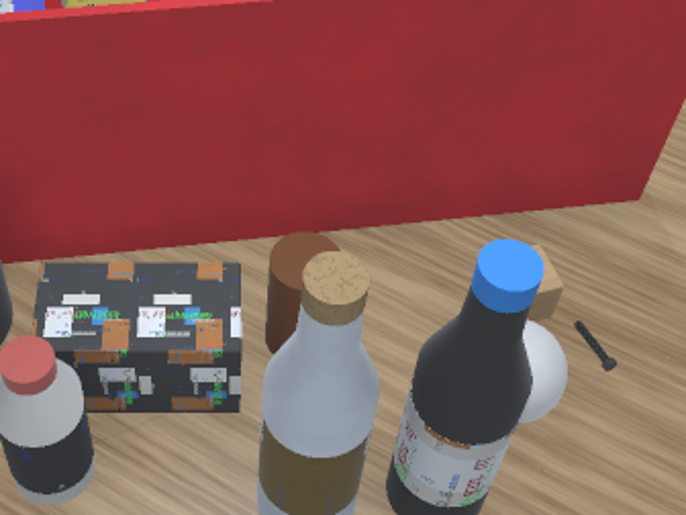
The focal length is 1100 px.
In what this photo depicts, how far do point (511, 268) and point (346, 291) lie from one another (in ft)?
0.253

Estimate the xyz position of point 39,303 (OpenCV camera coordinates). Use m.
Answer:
(-0.186, 0.028, 0.661)

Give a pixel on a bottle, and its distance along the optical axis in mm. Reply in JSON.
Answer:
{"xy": [466, 397], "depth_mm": 558}

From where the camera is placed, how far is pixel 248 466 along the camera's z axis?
0.690m

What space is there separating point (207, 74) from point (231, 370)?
0.181 m

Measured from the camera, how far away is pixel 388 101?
2.339ft

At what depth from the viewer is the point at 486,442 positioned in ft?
1.917

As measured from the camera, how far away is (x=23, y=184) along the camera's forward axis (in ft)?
2.317

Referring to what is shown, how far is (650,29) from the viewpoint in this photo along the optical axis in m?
0.709

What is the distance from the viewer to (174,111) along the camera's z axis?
68.1 centimetres

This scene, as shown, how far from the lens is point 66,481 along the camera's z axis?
2.115 ft

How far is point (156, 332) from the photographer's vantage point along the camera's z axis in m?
0.656

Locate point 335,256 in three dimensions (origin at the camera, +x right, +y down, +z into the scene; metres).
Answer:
(-0.004, -0.001, 0.505)
